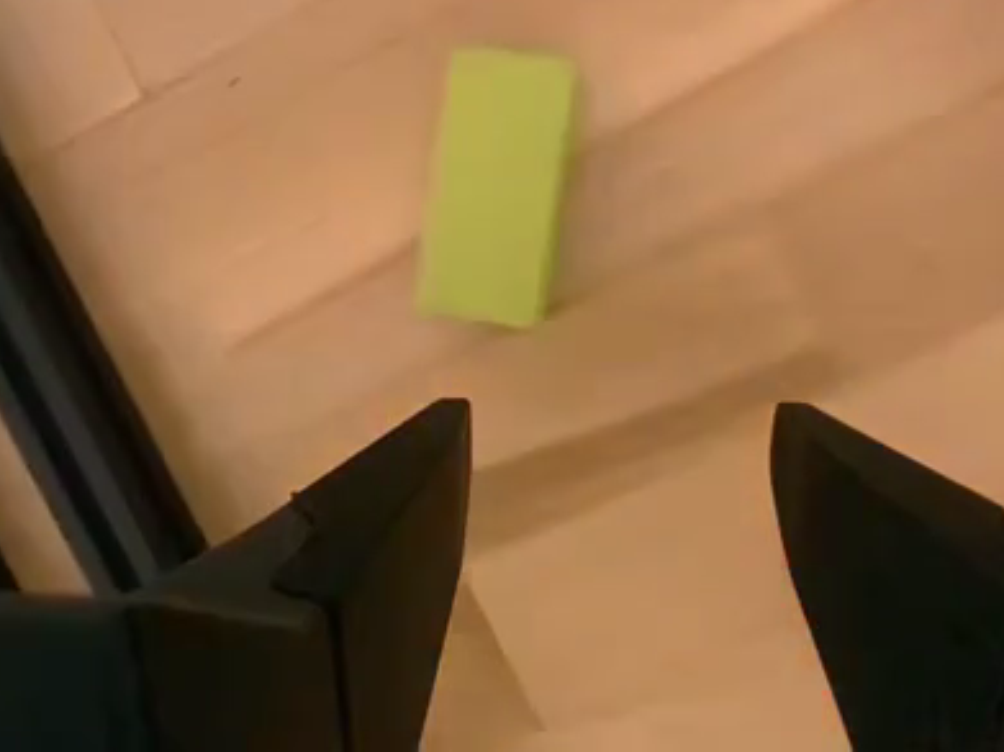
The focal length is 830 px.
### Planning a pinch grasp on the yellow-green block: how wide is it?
My estimate is 0.031 metres.

